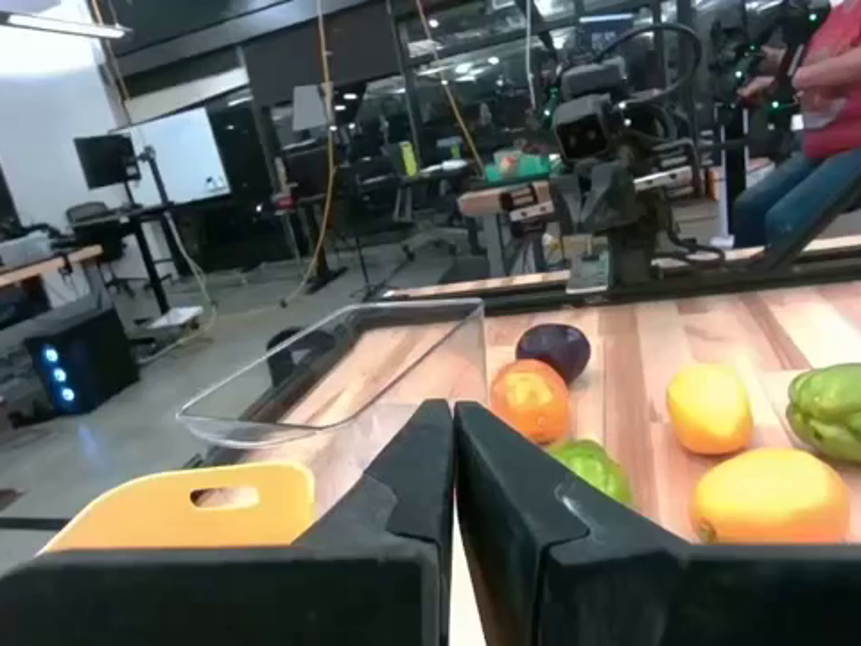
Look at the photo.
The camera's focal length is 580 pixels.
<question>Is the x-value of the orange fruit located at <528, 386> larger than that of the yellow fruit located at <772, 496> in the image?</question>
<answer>no</answer>
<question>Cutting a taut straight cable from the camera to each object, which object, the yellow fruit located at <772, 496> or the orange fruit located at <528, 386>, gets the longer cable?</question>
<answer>the orange fruit</answer>
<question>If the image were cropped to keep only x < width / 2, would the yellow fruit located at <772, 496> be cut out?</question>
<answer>yes</answer>
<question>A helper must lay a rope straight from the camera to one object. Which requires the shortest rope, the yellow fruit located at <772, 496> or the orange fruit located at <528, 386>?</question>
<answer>the yellow fruit</answer>
